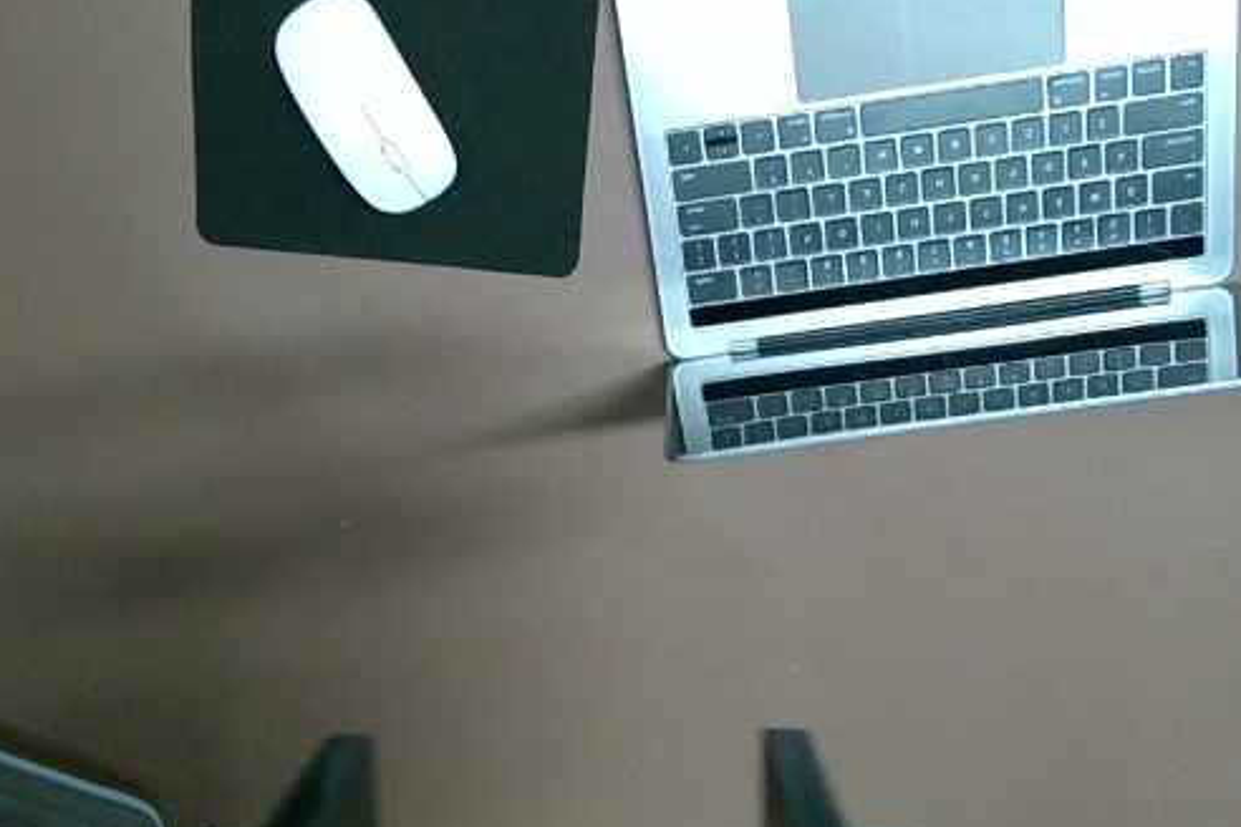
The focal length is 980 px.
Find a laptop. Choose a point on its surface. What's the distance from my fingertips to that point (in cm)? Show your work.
Where the fingertips would meet: at (569, 776), depth ≈ 16.4 cm
Laptop: at (934, 119), depth ≈ 49.4 cm
Ahead = object depth - fingertip depth = 49.4 - 16.4 = 33.0 cm
Right of the fingertips ≈ 16.4 cm
Down from the fingertips ≈ -20.8 cm
Straight-line distance = √(ahead² + right² + down²) = √(33.0² + 16.4² + (-20.8)²) = 42.3 cm
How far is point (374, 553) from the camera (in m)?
0.572
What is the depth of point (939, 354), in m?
0.477
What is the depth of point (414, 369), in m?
0.541
